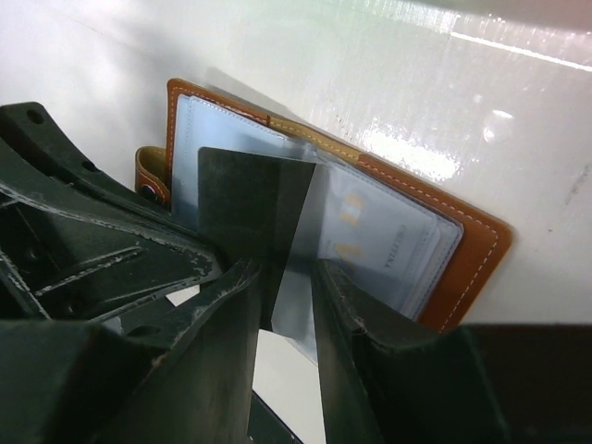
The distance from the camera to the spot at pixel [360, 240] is 13.5 centimetres.
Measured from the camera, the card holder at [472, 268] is 11.6 centimetres away.
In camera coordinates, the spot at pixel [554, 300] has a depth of 10.6 centimetres.
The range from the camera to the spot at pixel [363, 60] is 12.5 centimetres.
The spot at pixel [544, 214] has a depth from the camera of 10.2 centimetres.
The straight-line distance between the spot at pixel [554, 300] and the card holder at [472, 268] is 2.3 centimetres.
